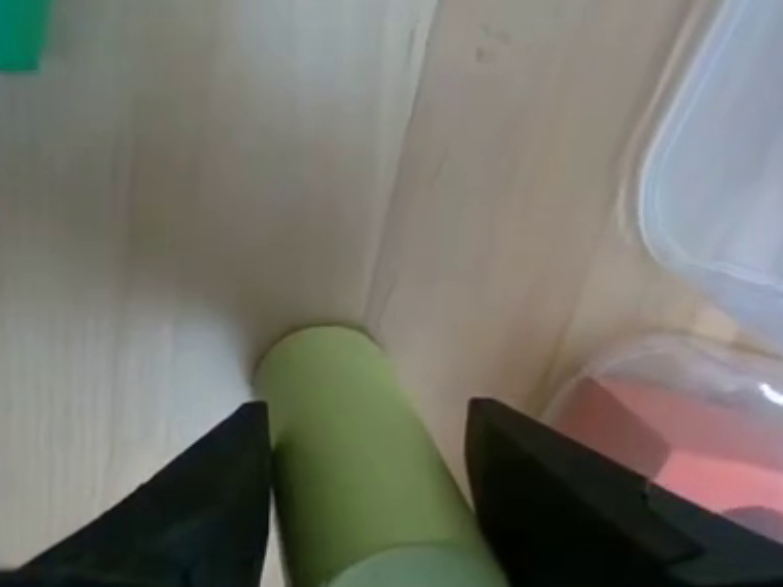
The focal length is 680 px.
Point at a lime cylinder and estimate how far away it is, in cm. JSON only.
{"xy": [395, 577], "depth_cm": 8.2}
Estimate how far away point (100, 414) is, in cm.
13.7
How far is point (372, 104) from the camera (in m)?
0.121
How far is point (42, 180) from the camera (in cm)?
11.5
